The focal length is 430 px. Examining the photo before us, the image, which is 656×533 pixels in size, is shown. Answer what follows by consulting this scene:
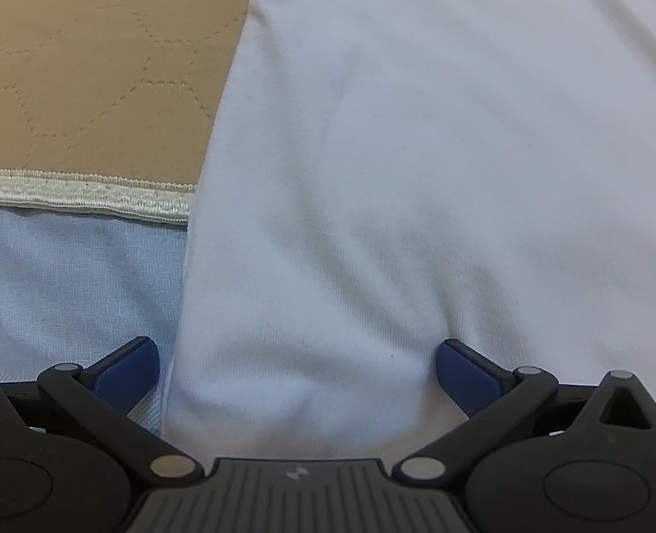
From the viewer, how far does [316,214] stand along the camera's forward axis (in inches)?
5.53

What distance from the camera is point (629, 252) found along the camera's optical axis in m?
0.153

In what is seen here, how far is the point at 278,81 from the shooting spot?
0.486 ft

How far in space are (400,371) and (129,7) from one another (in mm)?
192

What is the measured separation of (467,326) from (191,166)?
0.111 metres

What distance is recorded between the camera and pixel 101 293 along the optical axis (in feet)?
0.439

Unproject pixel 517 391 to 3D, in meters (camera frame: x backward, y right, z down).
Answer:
(-0.088, 0.043, 0.029)

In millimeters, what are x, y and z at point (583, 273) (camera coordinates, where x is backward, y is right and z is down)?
(-149, 102, 4)

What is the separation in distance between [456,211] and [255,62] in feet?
0.307

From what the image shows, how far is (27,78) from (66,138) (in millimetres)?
46

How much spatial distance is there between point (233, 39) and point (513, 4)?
14.0 cm

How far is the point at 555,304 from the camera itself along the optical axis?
0.480 feet

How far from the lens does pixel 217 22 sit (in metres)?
0.156

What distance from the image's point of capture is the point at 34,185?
13.4 centimetres

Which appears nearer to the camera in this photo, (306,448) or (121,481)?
(121,481)

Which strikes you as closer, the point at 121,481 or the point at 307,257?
the point at 121,481

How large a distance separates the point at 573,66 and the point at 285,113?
146mm

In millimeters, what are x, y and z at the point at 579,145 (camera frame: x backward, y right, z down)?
(-159, 111, -51)

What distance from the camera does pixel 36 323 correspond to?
0.421 feet

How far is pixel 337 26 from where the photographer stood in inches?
6.21

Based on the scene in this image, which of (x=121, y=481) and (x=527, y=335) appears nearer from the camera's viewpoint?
(x=121, y=481)
